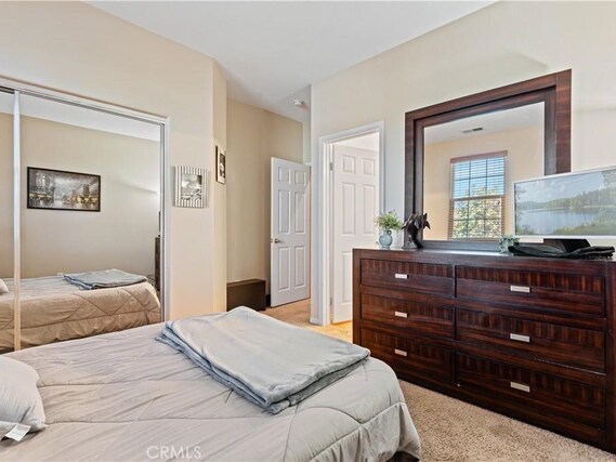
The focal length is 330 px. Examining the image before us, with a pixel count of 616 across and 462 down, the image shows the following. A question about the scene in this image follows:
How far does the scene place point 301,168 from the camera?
516 cm

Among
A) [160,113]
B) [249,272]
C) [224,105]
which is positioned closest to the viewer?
[160,113]

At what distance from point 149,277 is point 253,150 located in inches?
96.6

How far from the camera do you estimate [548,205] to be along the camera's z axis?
202 centimetres

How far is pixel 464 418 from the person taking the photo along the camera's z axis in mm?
1871

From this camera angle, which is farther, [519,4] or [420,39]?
[420,39]

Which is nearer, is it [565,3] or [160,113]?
[565,3]

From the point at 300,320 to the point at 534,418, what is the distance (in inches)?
103

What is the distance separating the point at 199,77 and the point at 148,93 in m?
0.58

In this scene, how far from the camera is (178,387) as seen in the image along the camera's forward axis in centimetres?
116

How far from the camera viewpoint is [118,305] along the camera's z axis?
9.17 feet

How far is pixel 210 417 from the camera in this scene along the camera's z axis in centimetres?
98

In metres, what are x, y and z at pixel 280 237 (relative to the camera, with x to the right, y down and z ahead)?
(-0.39, 0.10, 4.85)

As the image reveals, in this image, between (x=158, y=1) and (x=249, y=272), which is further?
(x=249, y=272)

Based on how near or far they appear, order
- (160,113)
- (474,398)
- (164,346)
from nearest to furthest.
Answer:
(164,346) < (474,398) < (160,113)

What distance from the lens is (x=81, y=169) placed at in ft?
9.01

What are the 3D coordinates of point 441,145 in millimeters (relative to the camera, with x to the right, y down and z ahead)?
(1133, -726, 2753)

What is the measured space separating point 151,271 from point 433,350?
251cm

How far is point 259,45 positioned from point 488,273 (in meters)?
2.84

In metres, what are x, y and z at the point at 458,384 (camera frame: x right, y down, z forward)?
(0.96, 0.98, 2.06)

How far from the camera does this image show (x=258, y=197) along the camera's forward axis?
4.93 m

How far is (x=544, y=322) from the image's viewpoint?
1746mm

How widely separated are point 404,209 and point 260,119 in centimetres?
288
